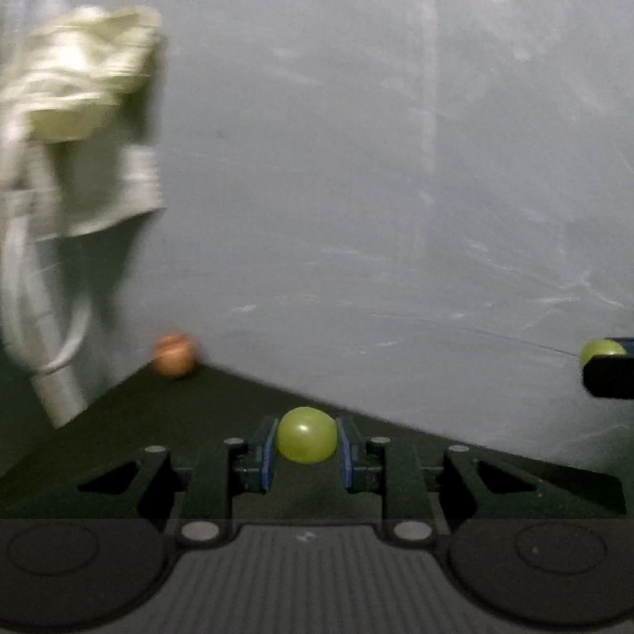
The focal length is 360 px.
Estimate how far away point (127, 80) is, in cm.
30.0
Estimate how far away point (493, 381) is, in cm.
34.3
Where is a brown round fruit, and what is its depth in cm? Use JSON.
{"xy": [173, 360], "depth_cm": 46.1}
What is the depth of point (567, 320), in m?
0.279
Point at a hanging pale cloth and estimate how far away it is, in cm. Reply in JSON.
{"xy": [77, 88], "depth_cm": 25.6}
